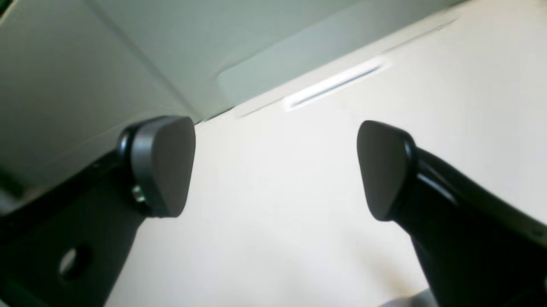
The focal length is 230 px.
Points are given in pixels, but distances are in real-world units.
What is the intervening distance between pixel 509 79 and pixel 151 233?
65.2cm

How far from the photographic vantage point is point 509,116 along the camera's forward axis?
297 mm

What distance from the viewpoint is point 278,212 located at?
35.9 cm

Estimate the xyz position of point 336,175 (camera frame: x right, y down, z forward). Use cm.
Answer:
(9.4, 3.2, 35.6)

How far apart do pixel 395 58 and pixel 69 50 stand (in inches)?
27.44

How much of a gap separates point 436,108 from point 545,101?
11.6 centimetres

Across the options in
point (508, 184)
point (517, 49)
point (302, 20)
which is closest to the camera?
point (508, 184)

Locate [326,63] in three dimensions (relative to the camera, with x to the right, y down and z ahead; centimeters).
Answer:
(12.7, -22.3, 57.5)

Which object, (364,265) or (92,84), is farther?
(92,84)

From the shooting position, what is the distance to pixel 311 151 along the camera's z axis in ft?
1.35

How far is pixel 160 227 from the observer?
18.08 inches

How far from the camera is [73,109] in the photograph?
23.66 inches

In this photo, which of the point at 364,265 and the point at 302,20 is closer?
the point at 364,265

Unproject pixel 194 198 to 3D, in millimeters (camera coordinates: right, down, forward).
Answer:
(-161, 89, 472)

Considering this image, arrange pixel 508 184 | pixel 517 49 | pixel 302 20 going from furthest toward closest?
pixel 302 20
pixel 517 49
pixel 508 184

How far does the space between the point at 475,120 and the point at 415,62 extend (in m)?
0.19

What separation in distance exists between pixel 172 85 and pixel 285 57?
28.7cm

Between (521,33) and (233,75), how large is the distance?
1.787ft

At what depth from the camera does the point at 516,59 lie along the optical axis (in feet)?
1.14

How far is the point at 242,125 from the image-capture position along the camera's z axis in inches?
22.52

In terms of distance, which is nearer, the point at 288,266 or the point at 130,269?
the point at 288,266

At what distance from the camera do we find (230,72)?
572mm

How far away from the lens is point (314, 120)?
466 millimetres
